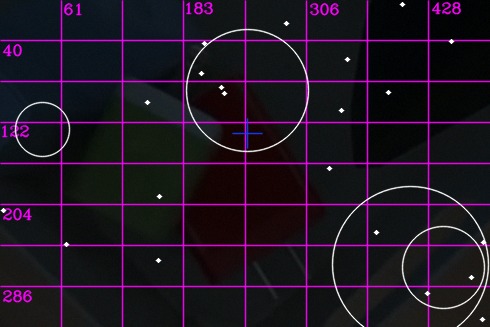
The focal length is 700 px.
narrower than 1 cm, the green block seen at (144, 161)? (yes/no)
no
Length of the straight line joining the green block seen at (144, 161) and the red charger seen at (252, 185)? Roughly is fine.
roughly 5 cm
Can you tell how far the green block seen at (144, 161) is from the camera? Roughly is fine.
roughly 19 cm
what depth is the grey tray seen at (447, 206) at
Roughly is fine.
roughly 21 cm
